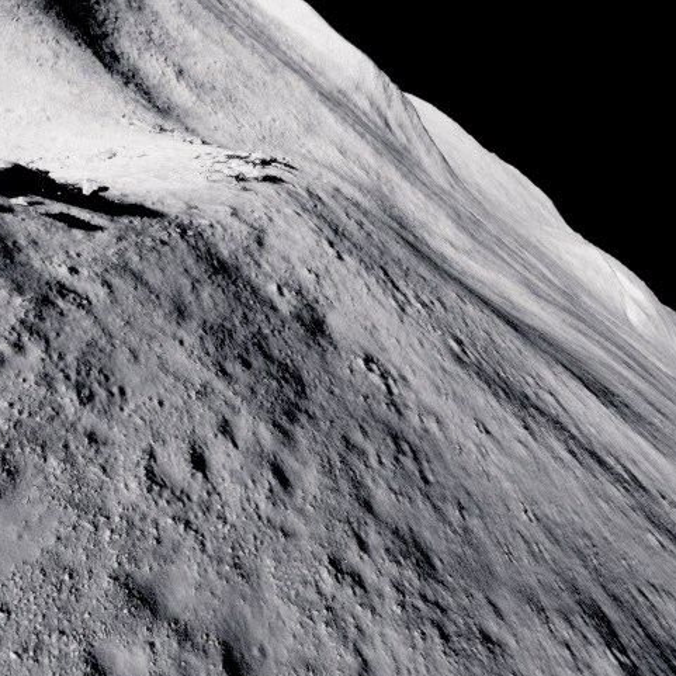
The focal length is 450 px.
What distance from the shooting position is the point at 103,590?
623 cm

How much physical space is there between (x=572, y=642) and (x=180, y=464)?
444 inches

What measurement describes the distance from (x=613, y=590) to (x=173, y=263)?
18459 millimetres

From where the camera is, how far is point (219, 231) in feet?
63.5

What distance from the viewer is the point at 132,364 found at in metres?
10.2

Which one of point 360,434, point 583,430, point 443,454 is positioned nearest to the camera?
point 360,434

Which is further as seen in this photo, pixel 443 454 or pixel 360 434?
pixel 443 454

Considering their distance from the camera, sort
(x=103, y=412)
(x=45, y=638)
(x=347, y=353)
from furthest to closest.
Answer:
1. (x=347, y=353)
2. (x=103, y=412)
3. (x=45, y=638)

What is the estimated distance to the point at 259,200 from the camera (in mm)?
26952

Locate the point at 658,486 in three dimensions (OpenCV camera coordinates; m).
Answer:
(21.21, 9.95, 28.93)

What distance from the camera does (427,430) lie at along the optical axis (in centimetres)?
1608

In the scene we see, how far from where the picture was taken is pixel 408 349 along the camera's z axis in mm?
21287

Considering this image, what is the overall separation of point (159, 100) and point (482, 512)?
263 ft

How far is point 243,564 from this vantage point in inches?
309

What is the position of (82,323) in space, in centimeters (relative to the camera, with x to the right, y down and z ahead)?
(-581, -27, 1028)

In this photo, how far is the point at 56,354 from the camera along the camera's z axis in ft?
30.1

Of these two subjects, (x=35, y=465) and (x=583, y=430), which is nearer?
(x=35, y=465)

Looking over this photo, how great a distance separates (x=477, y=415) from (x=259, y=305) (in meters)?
10.9

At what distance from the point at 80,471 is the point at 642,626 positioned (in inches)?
686

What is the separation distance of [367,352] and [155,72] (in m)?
84.6

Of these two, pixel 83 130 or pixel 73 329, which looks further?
pixel 83 130

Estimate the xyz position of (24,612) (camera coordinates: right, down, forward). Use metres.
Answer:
(-4.09, 3.58, 5.52)

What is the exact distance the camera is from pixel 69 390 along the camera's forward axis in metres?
8.68
